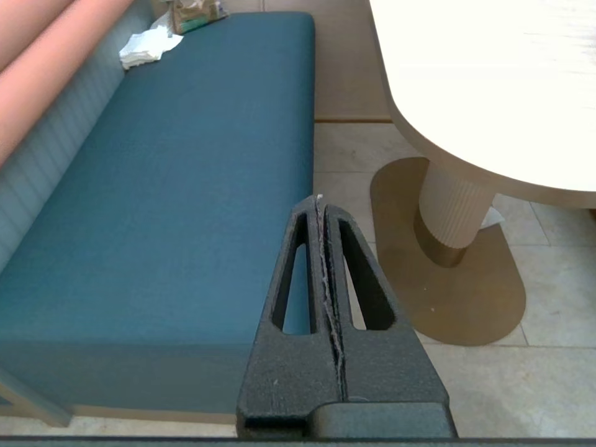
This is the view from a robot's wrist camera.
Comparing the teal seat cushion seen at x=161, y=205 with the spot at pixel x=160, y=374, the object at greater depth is the teal seat cushion seen at x=161, y=205.
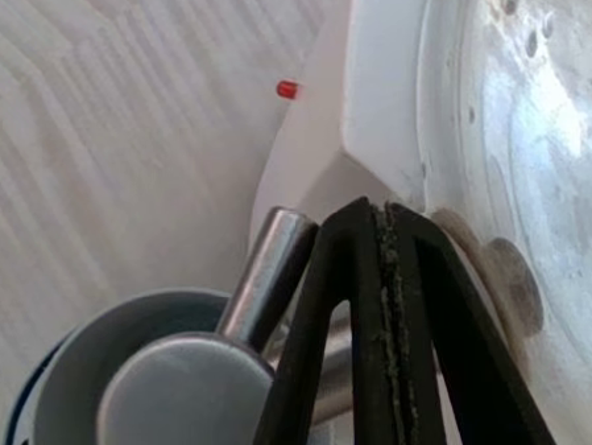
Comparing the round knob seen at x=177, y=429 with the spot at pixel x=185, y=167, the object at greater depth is the spot at pixel x=185, y=167.
